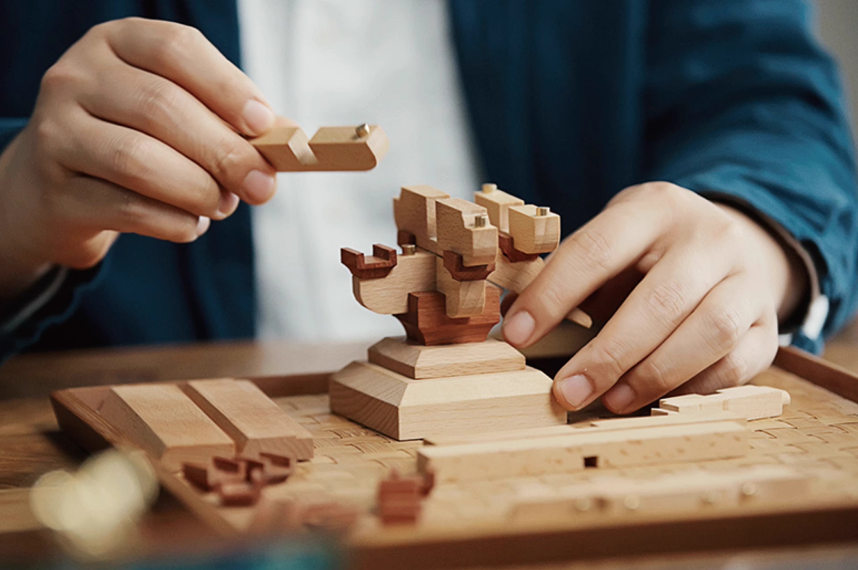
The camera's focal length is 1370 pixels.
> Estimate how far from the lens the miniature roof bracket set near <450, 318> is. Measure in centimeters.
60
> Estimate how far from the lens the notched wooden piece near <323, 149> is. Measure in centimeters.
58
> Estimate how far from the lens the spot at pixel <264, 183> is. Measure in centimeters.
60
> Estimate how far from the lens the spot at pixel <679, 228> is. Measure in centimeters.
64
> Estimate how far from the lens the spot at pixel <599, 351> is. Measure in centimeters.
59
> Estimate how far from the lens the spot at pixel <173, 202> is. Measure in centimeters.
61
